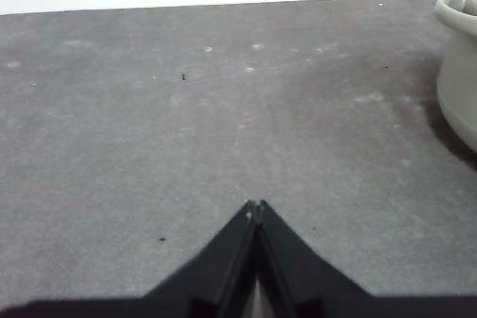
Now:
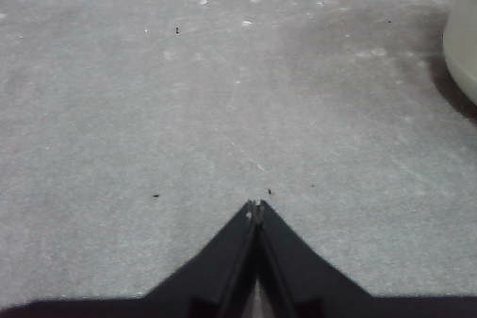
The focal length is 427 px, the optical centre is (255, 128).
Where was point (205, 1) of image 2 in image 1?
[210, 48]
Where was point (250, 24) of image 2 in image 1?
[253, 70]
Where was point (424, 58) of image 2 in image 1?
[421, 102]
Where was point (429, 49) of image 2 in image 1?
[425, 93]
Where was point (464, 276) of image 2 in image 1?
out of view
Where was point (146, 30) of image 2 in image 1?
[154, 77]
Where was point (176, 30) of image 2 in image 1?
[183, 77]
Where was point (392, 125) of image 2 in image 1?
[391, 168]
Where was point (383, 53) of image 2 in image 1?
[380, 97]
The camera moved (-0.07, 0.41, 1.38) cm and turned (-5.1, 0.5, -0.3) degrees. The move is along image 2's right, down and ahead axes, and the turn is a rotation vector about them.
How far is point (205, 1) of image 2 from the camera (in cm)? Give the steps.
In image 1: (210, 48)
Lens distortion: small
Without the rotation = (210, 48) rotated by (5.1, -0.5, 0.3) degrees = (206, 8)
Shift in y = 8 − 1 = 7 px, too small to triangulate
Estimated depth ≈ 53.2 cm
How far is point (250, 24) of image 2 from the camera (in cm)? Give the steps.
In image 1: (253, 70)
Lens distortion: small
Without the rotation = (253, 70) rotated by (5.1, -0.5, 0.3) degrees = (250, 31)
Shift in y = 31 − 24 = 7 px, too small to triangulate
Estimated depth ≈ 47.7 cm
